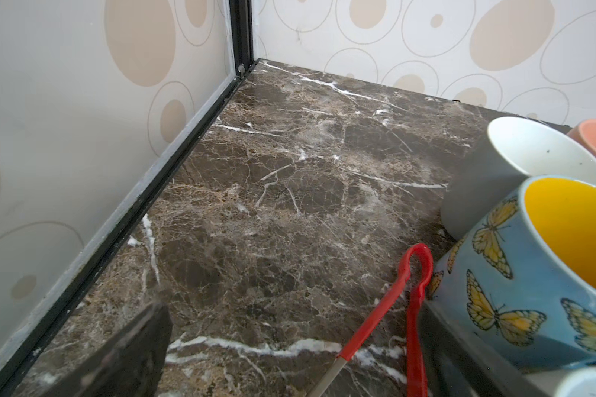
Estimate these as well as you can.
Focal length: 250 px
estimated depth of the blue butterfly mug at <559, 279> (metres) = 0.117
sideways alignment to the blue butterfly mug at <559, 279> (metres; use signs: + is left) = -0.125
